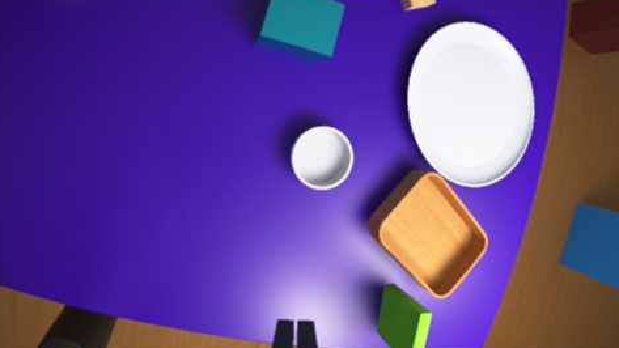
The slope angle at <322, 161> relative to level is 0°.
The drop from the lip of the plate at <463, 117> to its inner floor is 16 millimetres.
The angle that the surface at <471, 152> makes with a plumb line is 90°.
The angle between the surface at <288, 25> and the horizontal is 0°.
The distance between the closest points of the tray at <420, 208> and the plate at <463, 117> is 7 millimetres.
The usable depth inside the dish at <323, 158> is 18 millimetres.
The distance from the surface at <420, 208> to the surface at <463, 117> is 144 millimetres.
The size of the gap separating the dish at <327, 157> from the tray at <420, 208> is 70 millimetres.
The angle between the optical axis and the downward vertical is 17°.
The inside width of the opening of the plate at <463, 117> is 229 millimetres.
